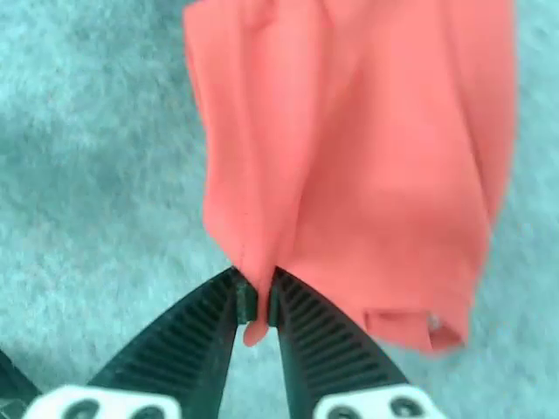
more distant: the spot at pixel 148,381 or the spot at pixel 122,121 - The spot at pixel 122,121.
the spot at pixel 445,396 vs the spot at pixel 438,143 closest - The spot at pixel 438,143.
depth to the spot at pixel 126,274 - 23.6 centimetres.
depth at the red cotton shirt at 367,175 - 19.0 centimetres.
